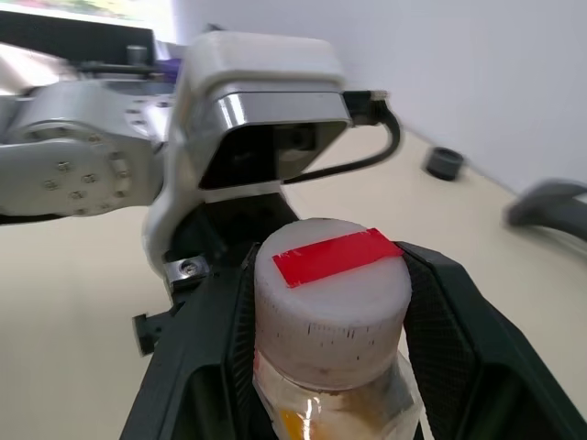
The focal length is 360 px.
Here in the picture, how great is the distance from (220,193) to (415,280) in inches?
3.40

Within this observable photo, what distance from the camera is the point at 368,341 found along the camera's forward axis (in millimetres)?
79

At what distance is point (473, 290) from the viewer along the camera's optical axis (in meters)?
0.072

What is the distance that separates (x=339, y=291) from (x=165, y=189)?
9.4cm

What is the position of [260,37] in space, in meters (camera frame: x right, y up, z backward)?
(-0.009, 0.053, -0.104)

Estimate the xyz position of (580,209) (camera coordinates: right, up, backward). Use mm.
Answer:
(395, 12, -484)

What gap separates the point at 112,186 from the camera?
0.191 meters

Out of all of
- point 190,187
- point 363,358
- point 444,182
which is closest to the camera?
point 363,358

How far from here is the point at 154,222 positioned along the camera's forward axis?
0.151 m

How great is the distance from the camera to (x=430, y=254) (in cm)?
8.6

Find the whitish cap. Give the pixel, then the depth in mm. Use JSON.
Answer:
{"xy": [331, 303], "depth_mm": 77}

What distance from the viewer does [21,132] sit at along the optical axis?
162mm

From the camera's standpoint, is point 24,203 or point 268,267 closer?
point 268,267

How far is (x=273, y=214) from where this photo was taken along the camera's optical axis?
0.497 ft

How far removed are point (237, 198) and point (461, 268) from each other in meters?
0.096

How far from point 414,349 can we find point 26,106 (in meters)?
0.203

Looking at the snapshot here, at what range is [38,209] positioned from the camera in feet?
0.614

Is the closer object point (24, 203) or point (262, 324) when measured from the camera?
point (262, 324)
